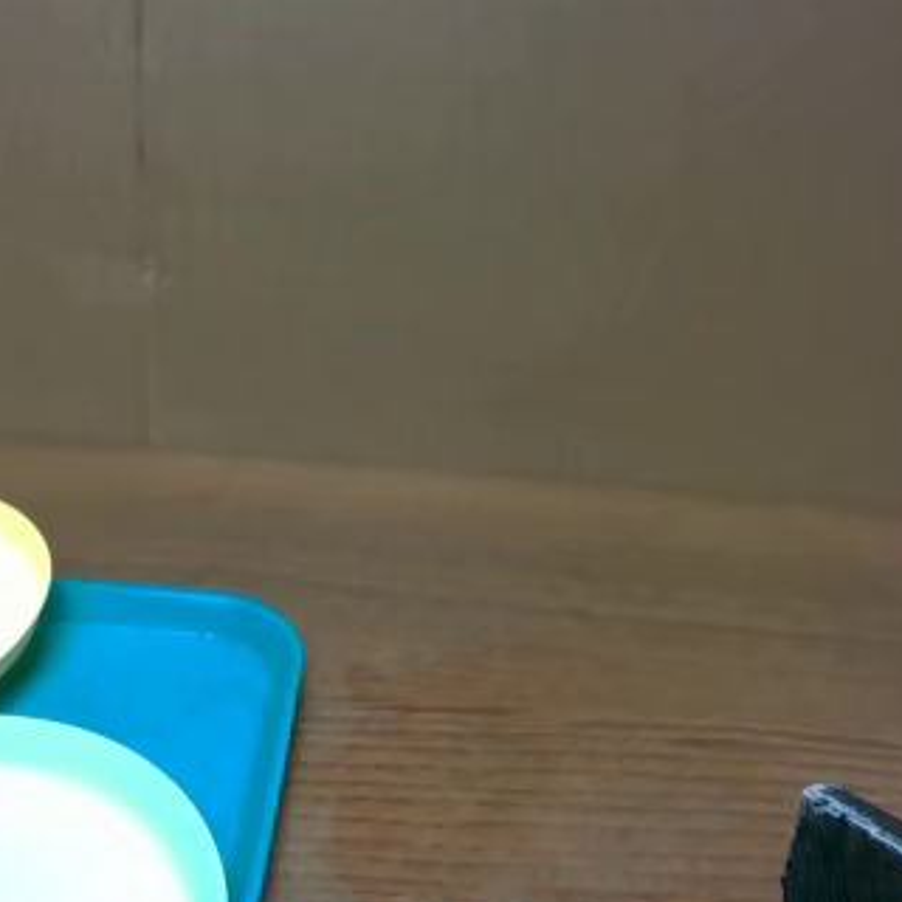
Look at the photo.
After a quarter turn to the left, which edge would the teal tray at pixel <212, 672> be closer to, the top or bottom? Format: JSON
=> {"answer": "bottom"}
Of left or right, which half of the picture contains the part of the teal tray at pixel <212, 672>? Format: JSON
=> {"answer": "left"}
